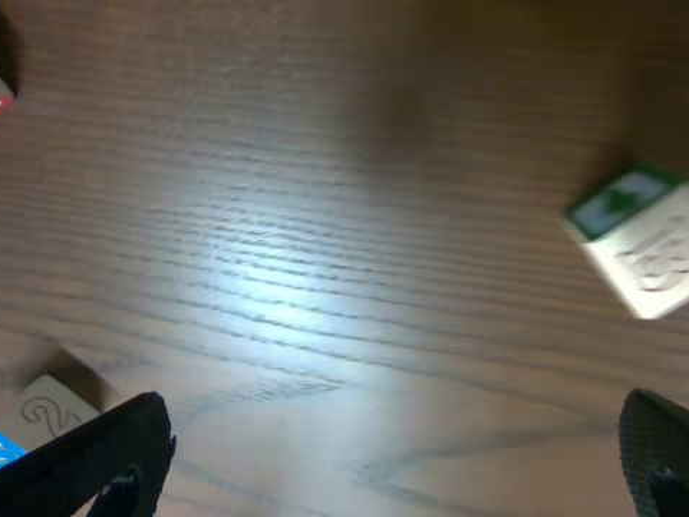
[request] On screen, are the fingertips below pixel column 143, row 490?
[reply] No.
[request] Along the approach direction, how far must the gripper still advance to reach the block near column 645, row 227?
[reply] In the gripper's forward direction, the gap from the tips to the block near column 645, row 227 measures 0.044 m.
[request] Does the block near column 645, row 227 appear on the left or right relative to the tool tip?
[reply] To center on the block near column 645, row 227, the arm must translate right.
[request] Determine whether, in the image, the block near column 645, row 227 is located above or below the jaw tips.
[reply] In the image, the block near column 645, row 227 is above the jaw tips.
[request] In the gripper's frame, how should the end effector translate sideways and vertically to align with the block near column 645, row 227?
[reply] Aligning the claw with the block near column 645, row 227 in gripper coordinates takes 0.068 m right and 0.027 m up.
